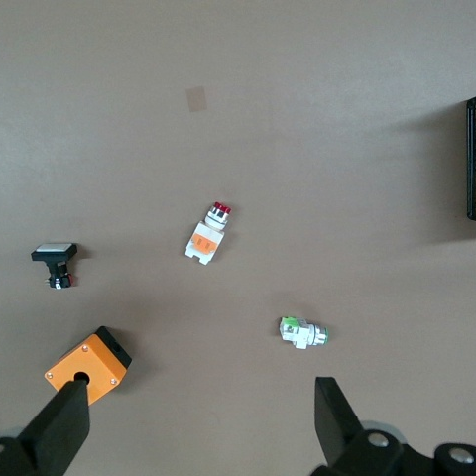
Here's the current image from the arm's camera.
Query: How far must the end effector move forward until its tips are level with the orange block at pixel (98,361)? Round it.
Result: 33 centimeters
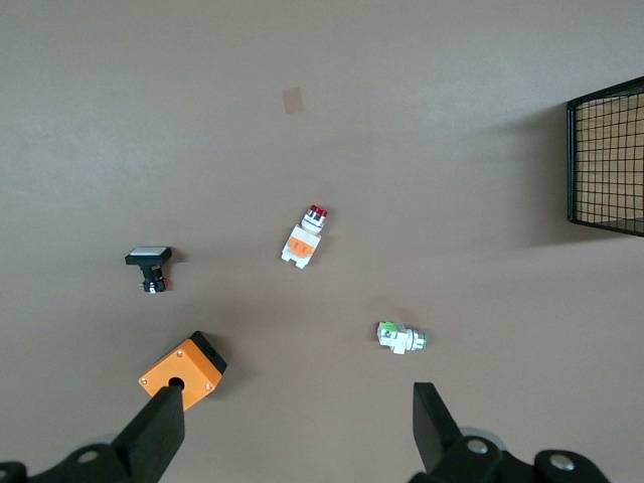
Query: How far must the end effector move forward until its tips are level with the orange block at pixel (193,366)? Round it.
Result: 33 centimeters
